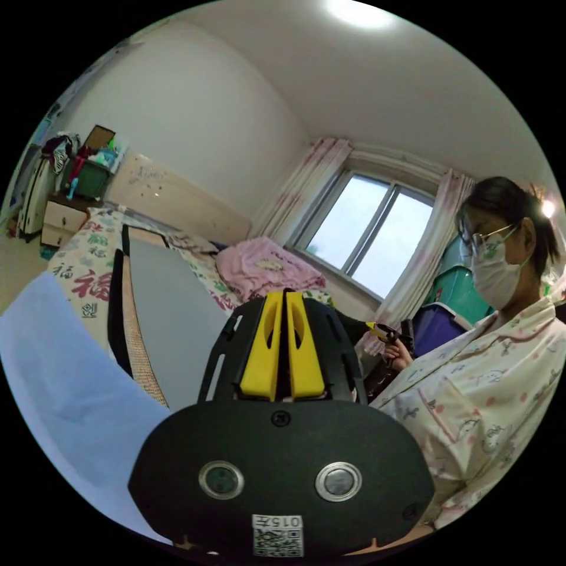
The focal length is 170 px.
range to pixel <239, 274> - 152.7cm.
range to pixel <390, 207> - 207.3cm.
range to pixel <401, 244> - 191.3cm.
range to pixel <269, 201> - 285.8cm.
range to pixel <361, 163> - 220.8cm.
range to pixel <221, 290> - 130.9cm.
